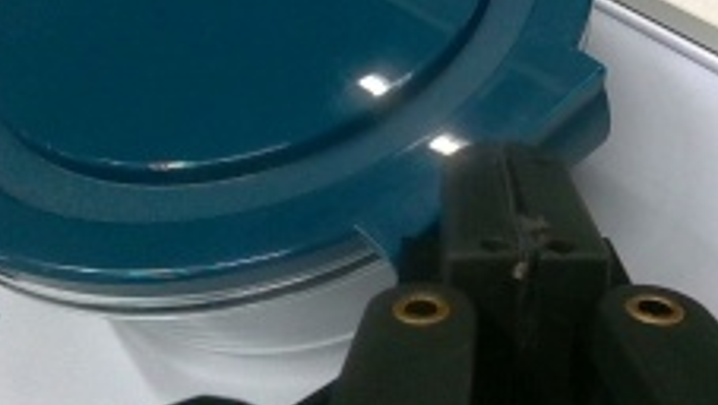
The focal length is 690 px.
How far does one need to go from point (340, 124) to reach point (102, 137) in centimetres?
4.1

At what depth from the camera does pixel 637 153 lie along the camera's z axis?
0.589ft

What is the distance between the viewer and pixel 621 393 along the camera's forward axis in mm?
64

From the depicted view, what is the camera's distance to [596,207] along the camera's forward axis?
17.3 cm

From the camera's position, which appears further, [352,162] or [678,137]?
[678,137]

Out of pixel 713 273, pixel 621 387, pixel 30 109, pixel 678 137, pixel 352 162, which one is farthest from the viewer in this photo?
pixel 678 137

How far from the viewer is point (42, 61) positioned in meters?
0.14

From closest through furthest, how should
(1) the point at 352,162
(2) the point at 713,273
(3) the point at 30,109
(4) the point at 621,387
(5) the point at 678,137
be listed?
1. (4) the point at 621,387
2. (1) the point at 352,162
3. (3) the point at 30,109
4. (2) the point at 713,273
5. (5) the point at 678,137

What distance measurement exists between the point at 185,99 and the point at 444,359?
0.249 ft

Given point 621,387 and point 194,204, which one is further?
point 194,204

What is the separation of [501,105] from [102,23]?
89 millimetres

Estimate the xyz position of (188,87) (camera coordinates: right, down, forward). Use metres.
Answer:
(-0.030, -0.021, 0.124)

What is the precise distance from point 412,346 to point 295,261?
3.2cm

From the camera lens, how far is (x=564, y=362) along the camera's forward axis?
78mm

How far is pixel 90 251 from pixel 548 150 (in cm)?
6.8

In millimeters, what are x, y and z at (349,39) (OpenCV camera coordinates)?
(-1, -29, 124)

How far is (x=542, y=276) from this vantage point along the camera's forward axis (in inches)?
2.94

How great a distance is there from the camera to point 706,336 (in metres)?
0.06

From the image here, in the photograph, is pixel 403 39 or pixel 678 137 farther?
pixel 678 137

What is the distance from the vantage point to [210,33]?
13.5 centimetres

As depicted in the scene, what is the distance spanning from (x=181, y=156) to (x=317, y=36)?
0.114ft

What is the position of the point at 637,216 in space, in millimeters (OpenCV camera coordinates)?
(71, 4, 169)

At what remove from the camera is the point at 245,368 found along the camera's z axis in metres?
0.17
